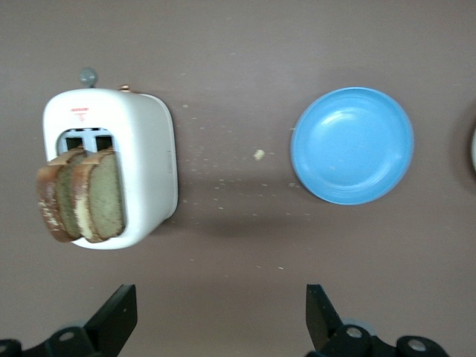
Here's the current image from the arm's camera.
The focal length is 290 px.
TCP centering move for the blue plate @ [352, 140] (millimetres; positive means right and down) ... (205, -103)
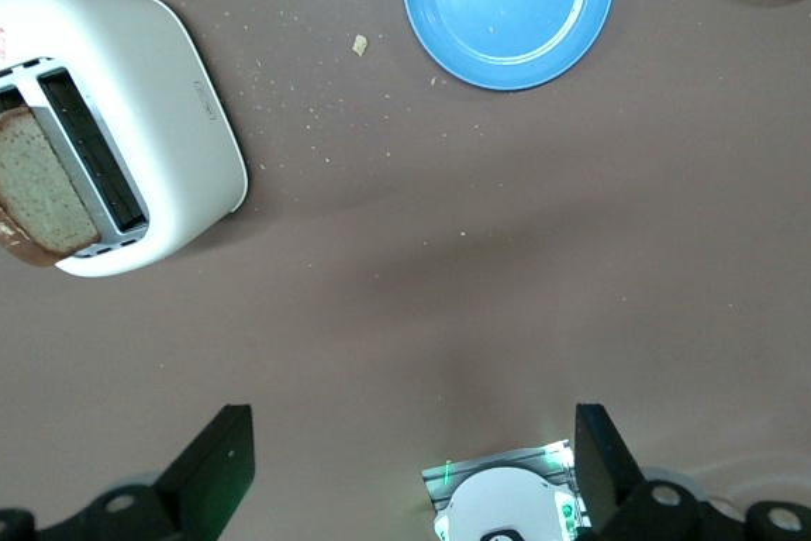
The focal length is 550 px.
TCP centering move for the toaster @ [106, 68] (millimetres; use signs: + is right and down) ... (-245, -145)
